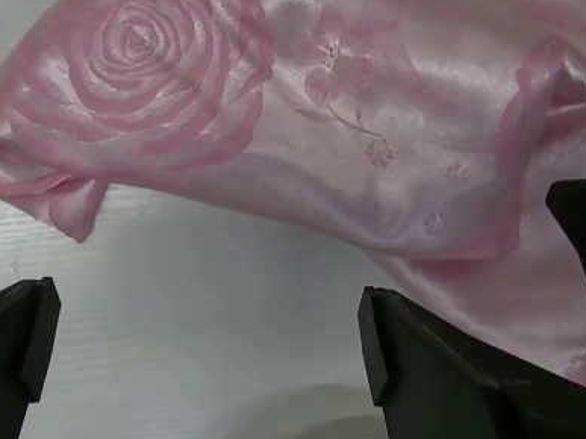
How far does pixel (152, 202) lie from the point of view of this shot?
0.330 meters
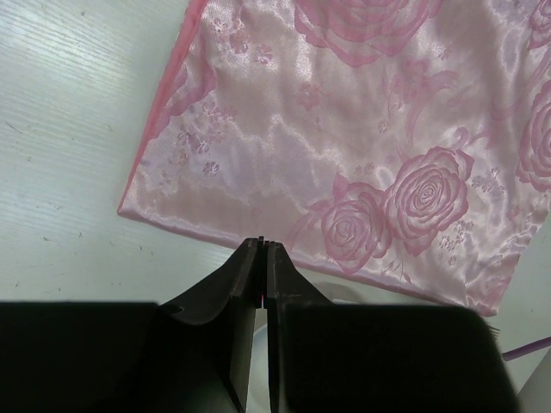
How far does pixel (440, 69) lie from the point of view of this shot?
0.349 meters
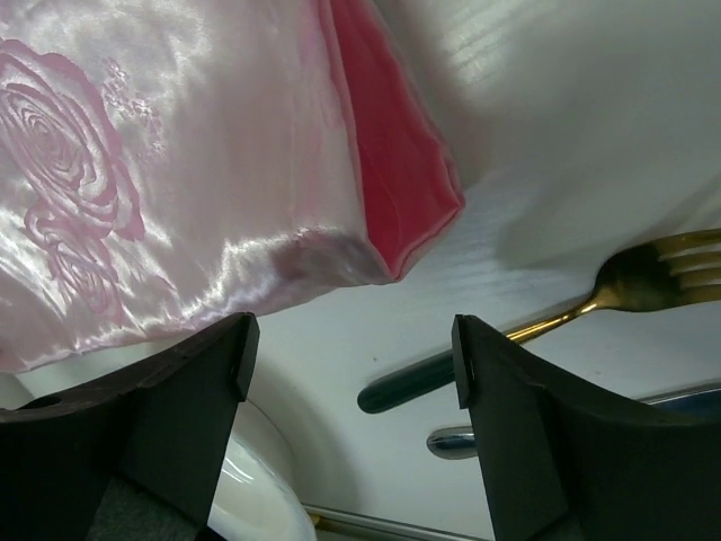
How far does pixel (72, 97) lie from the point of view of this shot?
0.219 meters
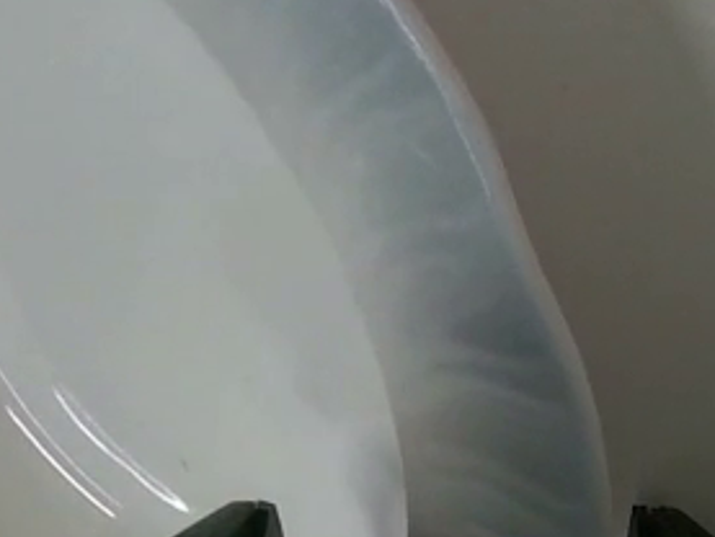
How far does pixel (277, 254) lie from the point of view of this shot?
0.166 meters
